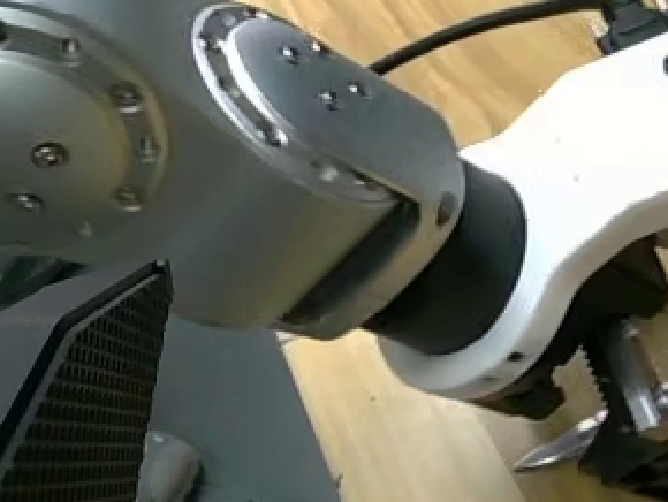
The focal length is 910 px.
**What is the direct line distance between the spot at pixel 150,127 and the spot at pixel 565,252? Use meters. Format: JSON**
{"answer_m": 0.097}

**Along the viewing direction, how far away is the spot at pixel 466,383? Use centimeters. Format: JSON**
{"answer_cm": 22.6}

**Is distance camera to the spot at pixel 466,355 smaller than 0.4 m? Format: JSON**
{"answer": true}

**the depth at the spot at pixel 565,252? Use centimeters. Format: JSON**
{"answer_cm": 20.3}

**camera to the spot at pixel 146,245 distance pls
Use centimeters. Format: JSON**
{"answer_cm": 18.2}

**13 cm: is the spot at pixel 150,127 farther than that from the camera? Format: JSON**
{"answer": true}

